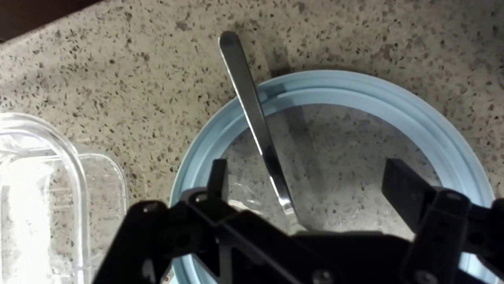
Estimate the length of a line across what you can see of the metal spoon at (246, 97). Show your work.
Actual span ≈ 12.4 cm
Edge pixels: (225, 31), (286, 215)
Span in pixels = sqrt((286 - 225)^2 + (215 - 31)^2) = 194 px
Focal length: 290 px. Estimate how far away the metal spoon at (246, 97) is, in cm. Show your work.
Depth = focal length * actual span / span in pixels = 290 * 12.4 / 194 = 18.5 cm
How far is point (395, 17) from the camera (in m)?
0.18
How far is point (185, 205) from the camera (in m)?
0.11
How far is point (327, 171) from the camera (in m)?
0.19
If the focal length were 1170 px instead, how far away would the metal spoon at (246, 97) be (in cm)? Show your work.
Depth = focal length * actual span / span in pixels = 1170 * 12.4 / 194 = 74.8 cm
